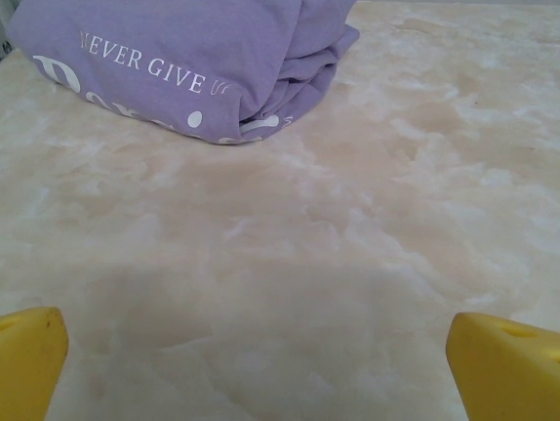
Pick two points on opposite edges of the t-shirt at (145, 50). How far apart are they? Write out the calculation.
Real size: about 23.5 cm
Opposite edges: (16, 44), (339, 59)
Size in pixels = sqrt((339 - 16)^2 + (59 - 44)^2) = 323 px
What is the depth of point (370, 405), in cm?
14.2
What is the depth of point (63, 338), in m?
0.10
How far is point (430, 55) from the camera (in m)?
0.32
